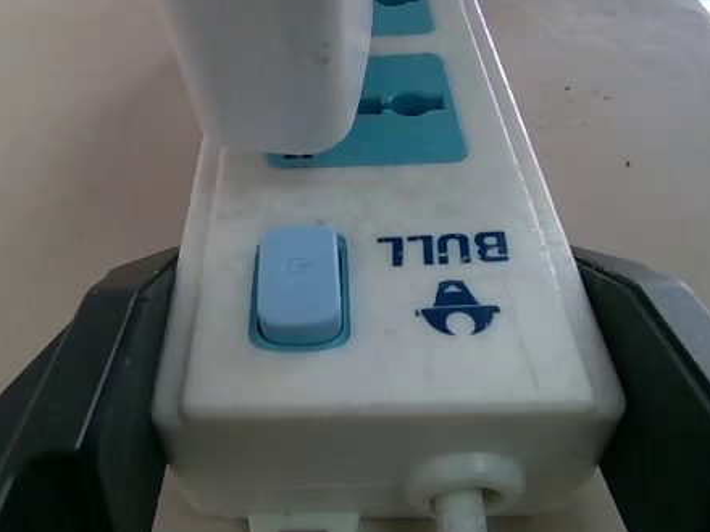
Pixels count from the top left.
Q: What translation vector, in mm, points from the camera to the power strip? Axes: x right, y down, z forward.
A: (19, 19, 75)
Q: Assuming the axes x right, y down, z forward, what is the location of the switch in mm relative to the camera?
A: (-1, 6, 87)
